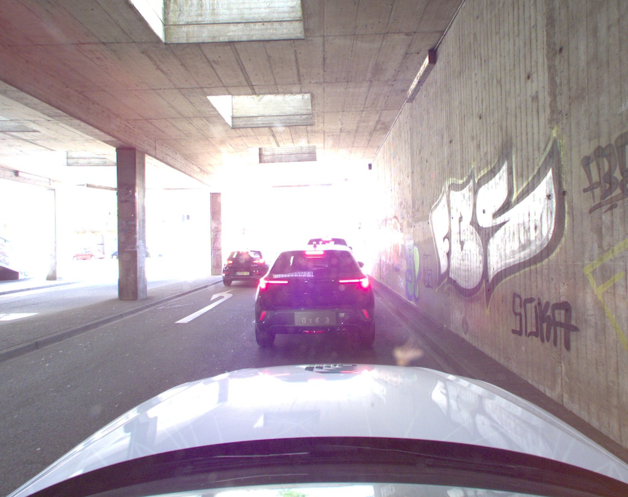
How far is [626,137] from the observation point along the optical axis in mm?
2056

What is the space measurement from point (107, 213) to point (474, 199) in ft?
184

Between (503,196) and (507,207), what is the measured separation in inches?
7.3

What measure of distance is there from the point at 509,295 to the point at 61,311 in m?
8.87

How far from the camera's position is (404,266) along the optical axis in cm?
811

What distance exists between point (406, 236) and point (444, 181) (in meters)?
2.70

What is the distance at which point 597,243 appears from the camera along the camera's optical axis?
91.1 inches

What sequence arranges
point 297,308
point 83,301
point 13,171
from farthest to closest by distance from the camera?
1. point 13,171
2. point 83,301
3. point 297,308

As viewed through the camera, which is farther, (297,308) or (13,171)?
(13,171)

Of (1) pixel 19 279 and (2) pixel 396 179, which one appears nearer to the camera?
(2) pixel 396 179

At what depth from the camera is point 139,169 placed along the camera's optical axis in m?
8.89

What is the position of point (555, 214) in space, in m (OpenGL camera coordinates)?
(2.14, 0.29, -2.71)

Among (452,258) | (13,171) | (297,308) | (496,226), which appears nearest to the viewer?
(496,226)

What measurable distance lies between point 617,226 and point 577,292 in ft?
2.07

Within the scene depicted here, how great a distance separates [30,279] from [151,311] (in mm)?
13507

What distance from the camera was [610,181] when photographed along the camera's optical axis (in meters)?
2.18

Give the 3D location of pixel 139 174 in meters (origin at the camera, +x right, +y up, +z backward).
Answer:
(-4.77, 2.01, -8.94)

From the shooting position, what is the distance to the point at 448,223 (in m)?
5.16

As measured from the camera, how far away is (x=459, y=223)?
15.5 feet

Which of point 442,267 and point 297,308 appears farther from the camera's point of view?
point 442,267

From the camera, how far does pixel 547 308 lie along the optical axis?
114 inches

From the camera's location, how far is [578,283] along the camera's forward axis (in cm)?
249

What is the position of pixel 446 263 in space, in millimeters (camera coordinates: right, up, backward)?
(2249, -247, -5290)
